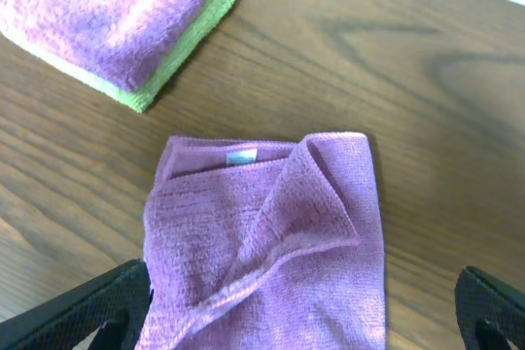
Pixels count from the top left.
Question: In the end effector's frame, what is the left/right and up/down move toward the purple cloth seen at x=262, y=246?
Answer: 0.024 m to the left / 0.052 m down

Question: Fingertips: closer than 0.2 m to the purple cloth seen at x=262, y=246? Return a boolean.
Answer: true

